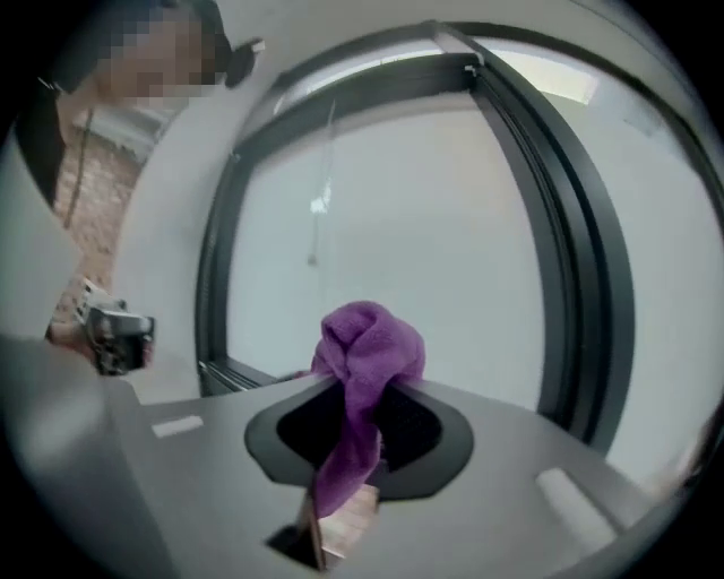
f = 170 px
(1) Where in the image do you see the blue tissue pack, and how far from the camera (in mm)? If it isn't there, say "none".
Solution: none
(2) Depth estimate for the cloth, please. If it isn't there, say "none".
Solution: Somewhere near 87 mm.
